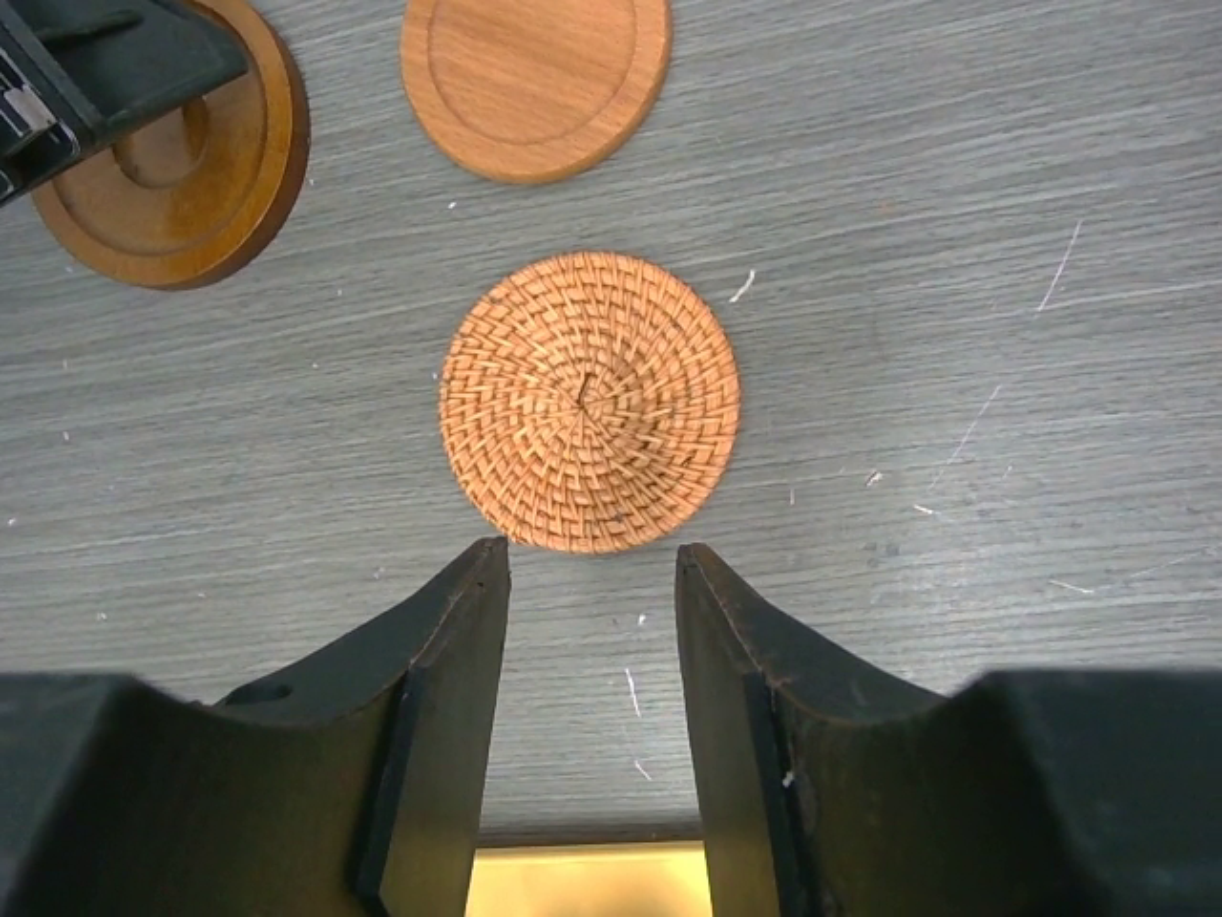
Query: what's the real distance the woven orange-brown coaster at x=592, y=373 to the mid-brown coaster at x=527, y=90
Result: ~9.4cm
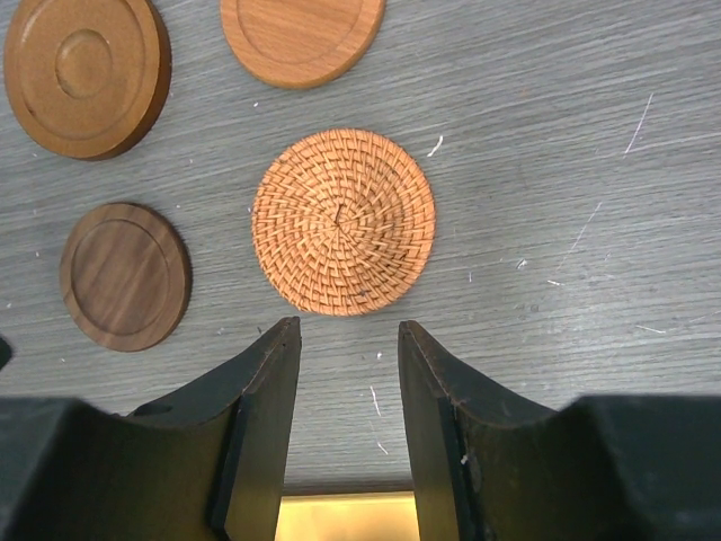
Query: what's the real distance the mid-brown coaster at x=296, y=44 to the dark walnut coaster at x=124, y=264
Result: ~16.0cm
